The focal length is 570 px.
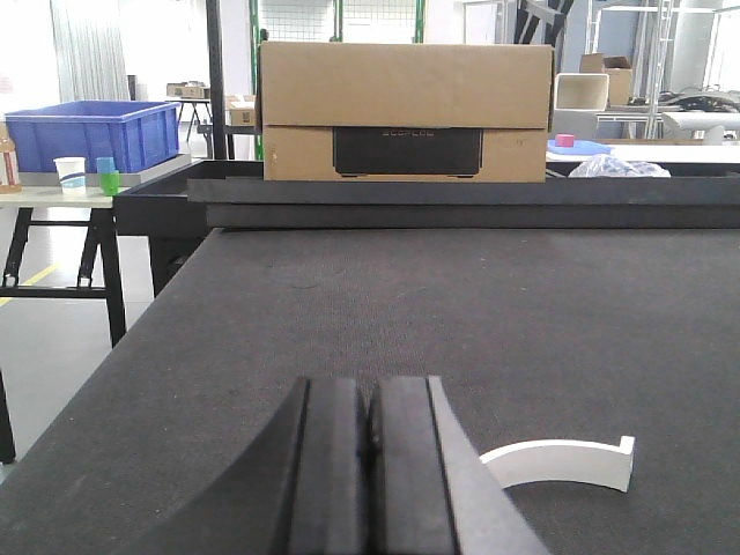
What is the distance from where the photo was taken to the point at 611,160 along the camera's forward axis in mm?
1708

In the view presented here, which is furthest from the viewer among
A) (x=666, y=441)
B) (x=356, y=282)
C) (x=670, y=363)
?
(x=356, y=282)

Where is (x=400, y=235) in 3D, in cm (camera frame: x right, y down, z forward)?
(7.3, -2.5, 89.0)

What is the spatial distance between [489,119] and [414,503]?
894 millimetres

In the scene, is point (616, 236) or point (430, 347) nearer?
point (430, 347)

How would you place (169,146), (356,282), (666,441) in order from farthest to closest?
(169,146) > (356,282) > (666,441)

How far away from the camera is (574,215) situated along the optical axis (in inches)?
36.76

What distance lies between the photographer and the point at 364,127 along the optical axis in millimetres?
908

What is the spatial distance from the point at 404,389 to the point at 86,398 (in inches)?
16.51

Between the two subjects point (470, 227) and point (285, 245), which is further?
point (470, 227)

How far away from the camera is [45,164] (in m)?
1.404

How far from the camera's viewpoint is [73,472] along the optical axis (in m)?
0.364

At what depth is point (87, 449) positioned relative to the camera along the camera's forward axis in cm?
38.7

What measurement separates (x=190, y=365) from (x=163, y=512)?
17.3cm

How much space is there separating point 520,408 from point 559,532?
0.405ft

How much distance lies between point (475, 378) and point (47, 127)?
1.297 meters

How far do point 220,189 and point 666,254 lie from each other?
65.8 cm

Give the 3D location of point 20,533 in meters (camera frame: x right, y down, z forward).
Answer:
(-0.182, 0.155, 0.314)

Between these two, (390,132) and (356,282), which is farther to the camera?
(390,132)

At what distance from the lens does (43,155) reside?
139.8cm

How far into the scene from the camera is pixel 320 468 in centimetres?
8.2

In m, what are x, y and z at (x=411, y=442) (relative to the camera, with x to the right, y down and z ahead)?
(0.009, 0.029, 0.088)

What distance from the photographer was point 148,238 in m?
1.323
